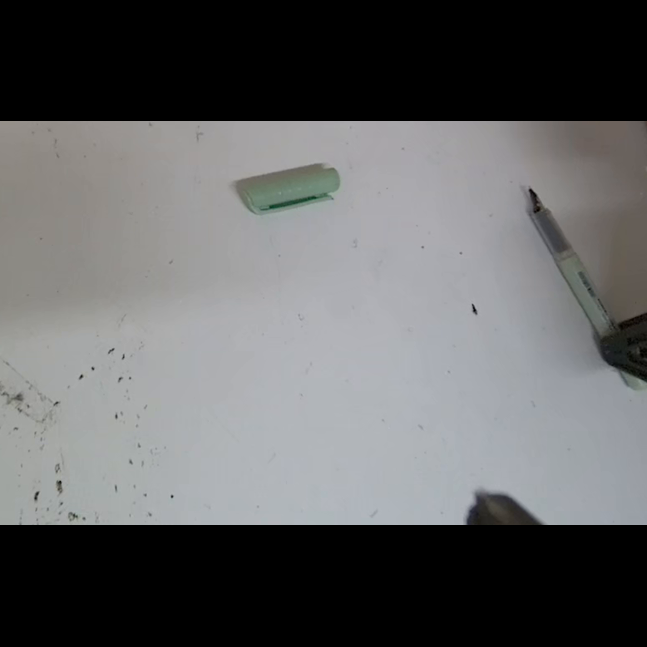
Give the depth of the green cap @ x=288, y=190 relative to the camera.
0.311 metres.
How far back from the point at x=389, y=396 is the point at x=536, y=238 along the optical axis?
0.054 metres.
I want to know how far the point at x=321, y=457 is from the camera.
0.308 metres.
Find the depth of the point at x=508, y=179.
0.381 metres.
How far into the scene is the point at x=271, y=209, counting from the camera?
0.311 metres.
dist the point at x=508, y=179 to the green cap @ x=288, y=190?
0.153 metres.
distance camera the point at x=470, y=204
0.367 metres.
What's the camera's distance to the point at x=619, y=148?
0.421 metres.
